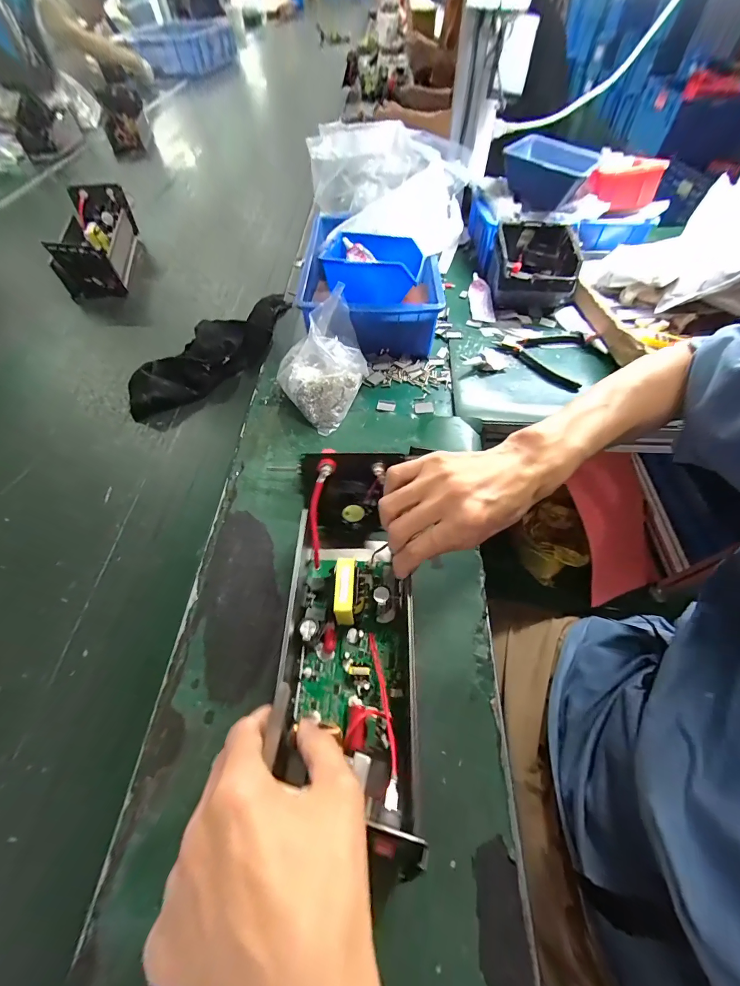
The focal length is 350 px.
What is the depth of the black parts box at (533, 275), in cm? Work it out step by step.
Edges: (488, 269), (580, 269)
Actual span: about 15.8 cm
Span in the image = 580 - 488 = 92 px
Depth = focal length * actual span / span in the image = 350 * 15.8 / 92 = 60.1 cm
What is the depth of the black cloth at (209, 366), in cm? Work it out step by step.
Edges: (128, 402), (291, 305)
Actual span: about 28.6 cm
Span in the image = sqrt((291 - 128)^2 + (402 - 305)^2) = 190 px
Depth = focal length * actual span / span in the image = 350 * 28.6 / 190 = 52.7 cm
